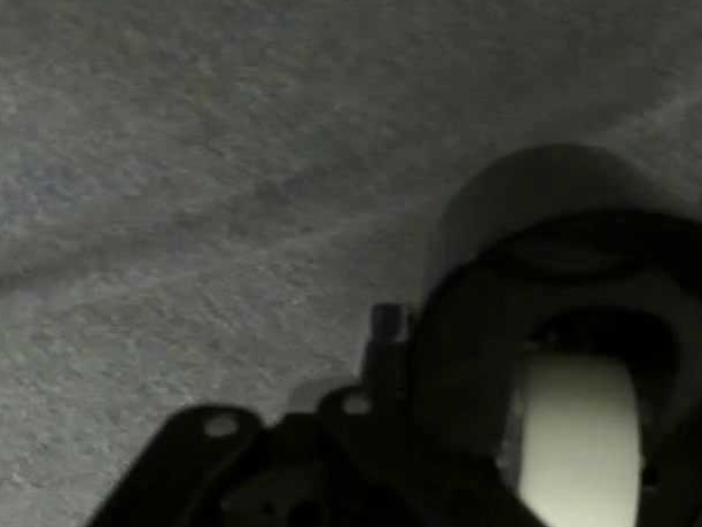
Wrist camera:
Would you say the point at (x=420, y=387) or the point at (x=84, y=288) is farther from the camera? point at (x=84, y=288)
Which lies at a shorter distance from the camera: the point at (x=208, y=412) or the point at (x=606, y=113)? point at (x=208, y=412)
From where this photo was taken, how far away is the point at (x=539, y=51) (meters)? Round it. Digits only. 0.25
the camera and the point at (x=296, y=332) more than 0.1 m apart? yep
